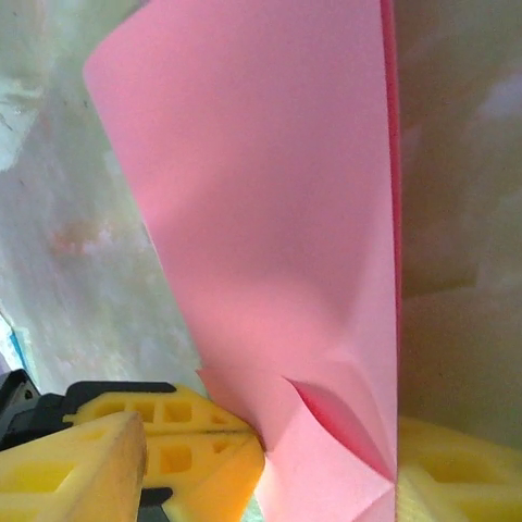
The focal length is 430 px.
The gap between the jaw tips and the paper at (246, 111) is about 7.0 cm.
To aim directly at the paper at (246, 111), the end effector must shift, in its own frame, up.
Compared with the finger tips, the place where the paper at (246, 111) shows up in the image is higher.
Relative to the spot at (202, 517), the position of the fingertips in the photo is higher.
